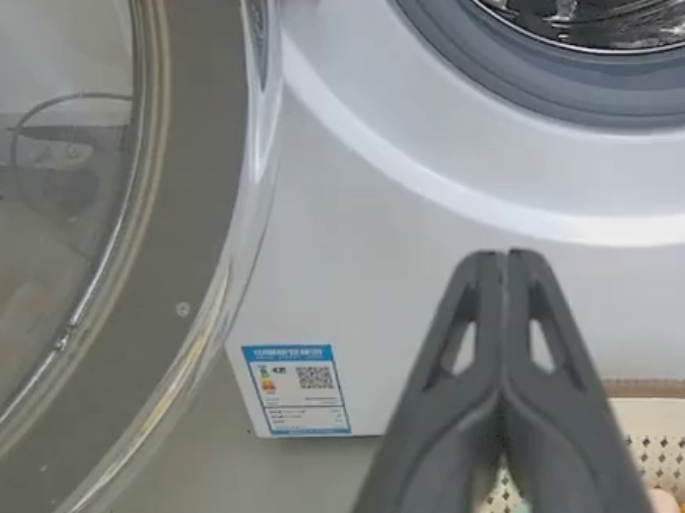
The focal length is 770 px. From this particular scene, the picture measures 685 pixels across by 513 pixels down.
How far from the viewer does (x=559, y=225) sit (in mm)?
497

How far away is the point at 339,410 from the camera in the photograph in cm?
64.5

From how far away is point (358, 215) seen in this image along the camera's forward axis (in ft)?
1.682

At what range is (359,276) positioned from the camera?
0.547 metres

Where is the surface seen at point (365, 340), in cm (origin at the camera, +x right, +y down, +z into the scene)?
(1.8, 6.3, 58.9)

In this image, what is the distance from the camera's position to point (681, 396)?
490 millimetres

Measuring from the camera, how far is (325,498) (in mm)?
668

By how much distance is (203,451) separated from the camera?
0.735 metres

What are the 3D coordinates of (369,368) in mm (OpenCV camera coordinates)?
(21, 87, 607)

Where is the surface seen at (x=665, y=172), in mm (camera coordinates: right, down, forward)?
(207, -54, 467)

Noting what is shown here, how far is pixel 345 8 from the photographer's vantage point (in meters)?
0.444

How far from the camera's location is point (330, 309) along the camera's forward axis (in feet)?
1.880
